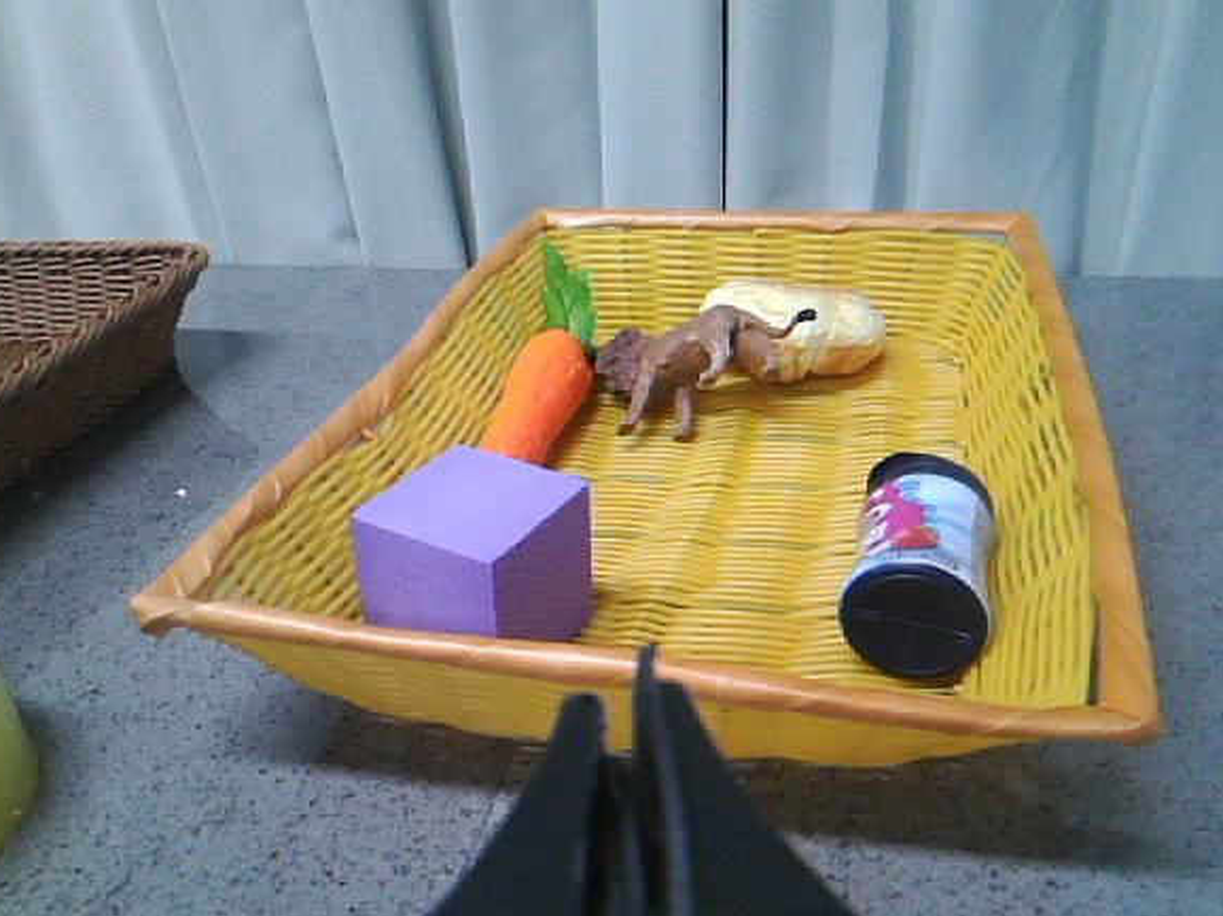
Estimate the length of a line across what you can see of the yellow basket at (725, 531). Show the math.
Physical size ≈ 29.8 cm
Opposite edges: (256, 482), (1115, 491)
Size in the image = sqrt((1115 - 256)^2 + (491 - 482)^2) = 859 px
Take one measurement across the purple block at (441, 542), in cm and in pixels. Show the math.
Physical size ≈ 8.2 cm
Opposite edges: (355, 542), (590, 542)
Size in the image = 590 - 355 = 235 px
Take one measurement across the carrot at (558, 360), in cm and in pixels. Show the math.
Physical size ≈ 3.7 cm
Opposite edges: (522, 348), (592, 371)
Size in the image = sqrt((592 - 522)^2 + (371 - 348)^2) = 74 px
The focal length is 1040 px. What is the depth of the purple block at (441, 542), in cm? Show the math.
Depth = focal length * physical size / size in the image = 1040 * 8.2 / 235 = 36.3 cm
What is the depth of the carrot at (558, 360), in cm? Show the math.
Depth = focal length * physical size / size in the image = 1040 * 3.7 / 74 = 52.0 cm
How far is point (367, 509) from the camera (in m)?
0.35
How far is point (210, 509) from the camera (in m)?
0.50
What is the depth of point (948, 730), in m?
0.27
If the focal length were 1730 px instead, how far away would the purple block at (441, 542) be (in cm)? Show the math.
Depth = focal length * physical size / size in the image = 1730 * 8.2 / 235 = 60.4 cm
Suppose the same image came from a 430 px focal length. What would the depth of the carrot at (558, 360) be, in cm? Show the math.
Depth = focal length * physical size / size in the image = 430 * 3.7 / 74 = 21.5 cm
